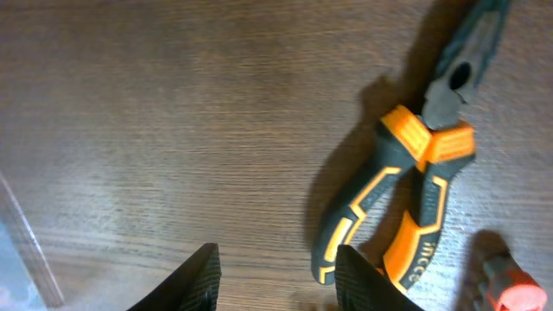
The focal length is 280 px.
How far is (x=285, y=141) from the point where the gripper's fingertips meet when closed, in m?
0.07

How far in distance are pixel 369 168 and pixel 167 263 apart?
0.15m

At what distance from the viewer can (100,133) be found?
0.525 ft

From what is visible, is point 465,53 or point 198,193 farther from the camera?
point 198,193

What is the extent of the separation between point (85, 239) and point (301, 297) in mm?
157

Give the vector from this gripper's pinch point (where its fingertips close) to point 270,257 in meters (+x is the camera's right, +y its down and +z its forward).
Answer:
(-0.002, 0.030, 0.083)

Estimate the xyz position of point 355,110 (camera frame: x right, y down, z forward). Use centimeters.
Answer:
(3.9, -2.1, 13.2)

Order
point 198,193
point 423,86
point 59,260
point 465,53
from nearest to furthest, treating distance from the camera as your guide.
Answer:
1. point 465,53
2. point 423,86
3. point 198,193
4. point 59,260

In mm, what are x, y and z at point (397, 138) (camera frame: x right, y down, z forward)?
(51, -7, 115)

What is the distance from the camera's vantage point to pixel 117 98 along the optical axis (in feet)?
0.49

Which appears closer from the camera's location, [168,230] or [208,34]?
[208,34]

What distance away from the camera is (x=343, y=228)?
135mm

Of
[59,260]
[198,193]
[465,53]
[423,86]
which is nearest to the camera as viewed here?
[465,53]

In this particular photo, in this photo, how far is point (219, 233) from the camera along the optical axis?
0.578ft

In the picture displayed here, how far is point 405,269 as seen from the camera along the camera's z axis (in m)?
0.14

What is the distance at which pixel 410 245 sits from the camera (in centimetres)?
13.6

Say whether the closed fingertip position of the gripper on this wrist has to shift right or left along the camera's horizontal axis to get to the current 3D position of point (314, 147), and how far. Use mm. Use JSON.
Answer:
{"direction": "right", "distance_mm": 21}

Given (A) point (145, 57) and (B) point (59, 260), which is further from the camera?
(B) point (59, 260)

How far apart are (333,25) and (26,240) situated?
26.0cm

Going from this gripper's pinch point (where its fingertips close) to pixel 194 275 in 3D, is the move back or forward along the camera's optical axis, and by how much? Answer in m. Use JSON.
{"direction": "back", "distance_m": 0.025}

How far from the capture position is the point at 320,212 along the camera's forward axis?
0.16 metres

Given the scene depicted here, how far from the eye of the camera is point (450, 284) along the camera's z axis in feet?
0.54

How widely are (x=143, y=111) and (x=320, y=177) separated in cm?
10.2

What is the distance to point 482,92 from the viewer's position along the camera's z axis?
0.12 m

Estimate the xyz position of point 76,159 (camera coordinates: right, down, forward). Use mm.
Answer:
(-121, 3, 170)

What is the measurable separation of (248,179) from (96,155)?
9.4 cm
